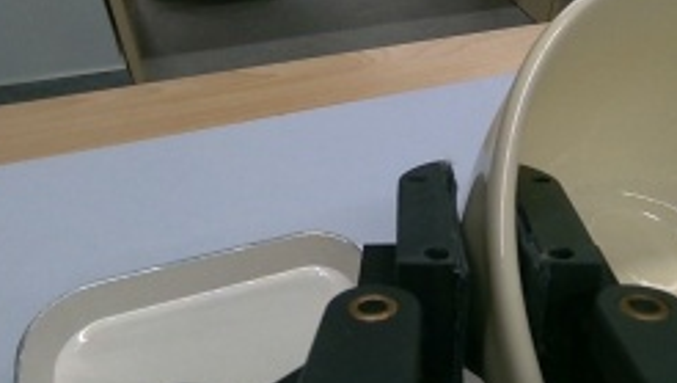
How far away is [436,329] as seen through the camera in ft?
0.25

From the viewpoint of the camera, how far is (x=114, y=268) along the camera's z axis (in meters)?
0.31

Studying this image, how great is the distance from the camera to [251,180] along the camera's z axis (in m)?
0.36

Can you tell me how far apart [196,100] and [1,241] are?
0.17 meters

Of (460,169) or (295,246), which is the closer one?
(295,246)

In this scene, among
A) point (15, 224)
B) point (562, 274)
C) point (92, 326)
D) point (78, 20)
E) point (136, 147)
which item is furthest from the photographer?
point (78, 20)

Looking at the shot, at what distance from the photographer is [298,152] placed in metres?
0.37

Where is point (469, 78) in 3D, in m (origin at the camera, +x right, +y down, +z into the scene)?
(0.106, -0.091, 0.471)

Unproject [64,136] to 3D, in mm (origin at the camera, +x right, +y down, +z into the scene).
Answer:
(-180, -37, 421)

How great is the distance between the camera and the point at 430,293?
0.08 metres

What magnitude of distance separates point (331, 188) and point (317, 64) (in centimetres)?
16.8

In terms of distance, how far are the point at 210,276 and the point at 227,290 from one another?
0.01 meters

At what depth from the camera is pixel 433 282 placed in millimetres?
76

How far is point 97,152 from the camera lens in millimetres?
375

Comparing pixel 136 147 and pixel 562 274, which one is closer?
pixel 562 274

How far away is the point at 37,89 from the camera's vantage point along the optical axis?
4.560ft

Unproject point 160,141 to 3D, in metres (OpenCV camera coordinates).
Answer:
(-0.107, -0.031, 0.382)

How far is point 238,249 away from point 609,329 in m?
0.24

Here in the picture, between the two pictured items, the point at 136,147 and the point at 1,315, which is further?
the point at 136,147

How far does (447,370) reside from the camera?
77mm

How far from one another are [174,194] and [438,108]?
0.18 m

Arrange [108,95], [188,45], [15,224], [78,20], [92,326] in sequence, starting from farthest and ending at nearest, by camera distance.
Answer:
1. [188,45]
2. [78,20]
3. [108,95]
4. [15,224]
5. [92,326]

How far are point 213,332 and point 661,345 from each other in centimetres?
24.2
